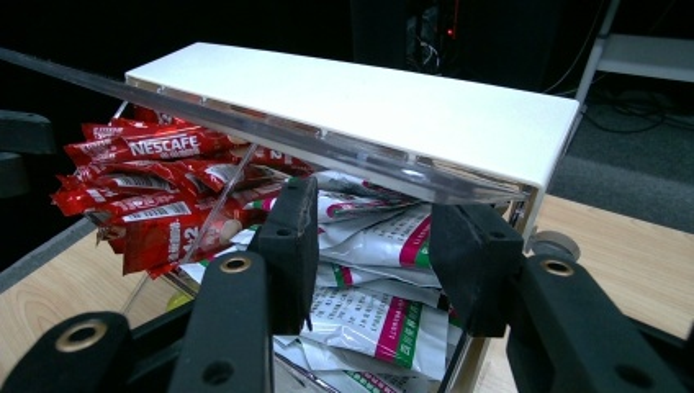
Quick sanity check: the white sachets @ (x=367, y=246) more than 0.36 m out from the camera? No.
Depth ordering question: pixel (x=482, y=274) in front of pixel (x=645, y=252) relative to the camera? Yes.
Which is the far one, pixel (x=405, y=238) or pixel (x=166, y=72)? Pixel (x=166, y=72).
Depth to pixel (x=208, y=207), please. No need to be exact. 0.19 m.
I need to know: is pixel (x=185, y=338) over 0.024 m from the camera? Yes.
